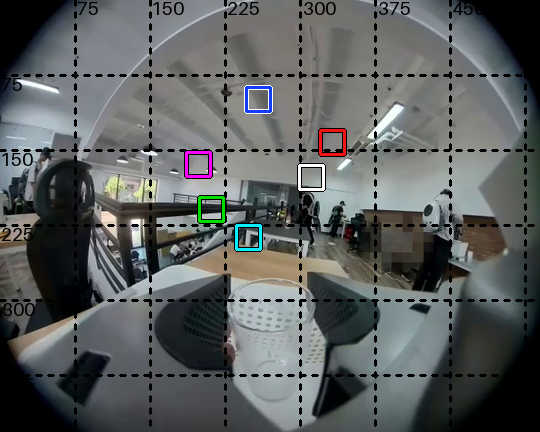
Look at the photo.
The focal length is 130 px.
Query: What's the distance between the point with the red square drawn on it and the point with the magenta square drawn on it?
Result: 656 centimetres
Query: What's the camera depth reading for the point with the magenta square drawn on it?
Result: 627 centimetres
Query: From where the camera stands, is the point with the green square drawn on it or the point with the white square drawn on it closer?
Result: the point with the green square drawn on it
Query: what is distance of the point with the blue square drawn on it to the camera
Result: 252 centimetres
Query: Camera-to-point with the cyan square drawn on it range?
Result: 155 centimetres
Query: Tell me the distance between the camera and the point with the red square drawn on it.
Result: 388 centimetres
